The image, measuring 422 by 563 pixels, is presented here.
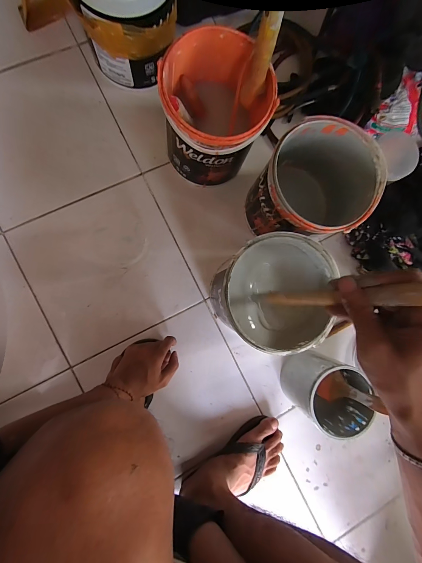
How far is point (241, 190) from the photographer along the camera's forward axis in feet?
1.87

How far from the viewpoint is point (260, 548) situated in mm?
269

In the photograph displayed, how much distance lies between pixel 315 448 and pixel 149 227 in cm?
59.2

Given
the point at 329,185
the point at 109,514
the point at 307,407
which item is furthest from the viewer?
the point at 329,185

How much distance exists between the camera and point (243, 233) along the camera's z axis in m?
0.56

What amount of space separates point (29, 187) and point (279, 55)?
2.033ft

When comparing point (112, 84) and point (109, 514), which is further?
point (112, 84)

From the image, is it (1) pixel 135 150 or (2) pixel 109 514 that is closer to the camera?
(2) pixel 109 514

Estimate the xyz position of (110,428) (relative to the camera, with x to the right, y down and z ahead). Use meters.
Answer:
(-0.058, 0.085, 0.149)

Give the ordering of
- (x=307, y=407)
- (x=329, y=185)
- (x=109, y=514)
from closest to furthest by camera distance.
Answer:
(x=109, y=514) < (x=307, y=407) < (x=329, y=185)

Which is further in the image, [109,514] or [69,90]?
[69,90]

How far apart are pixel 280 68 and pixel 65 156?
517 mm

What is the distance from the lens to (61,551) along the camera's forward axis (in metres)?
0.11

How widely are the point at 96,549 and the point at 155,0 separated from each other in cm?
63.4

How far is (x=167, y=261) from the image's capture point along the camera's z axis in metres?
0.55

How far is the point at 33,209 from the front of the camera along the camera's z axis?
0.51 metres

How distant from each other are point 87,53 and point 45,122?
0.566ft

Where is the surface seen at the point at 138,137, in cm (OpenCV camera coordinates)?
(-15.4, -30.6, 54.9)

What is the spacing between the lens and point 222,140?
0.39 m

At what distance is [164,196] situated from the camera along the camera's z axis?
55.6 cm

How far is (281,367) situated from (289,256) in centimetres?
27.3

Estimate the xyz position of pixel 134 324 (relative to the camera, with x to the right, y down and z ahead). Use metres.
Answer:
(-0.159, 0.090, 0.536)

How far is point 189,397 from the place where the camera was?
532 mm
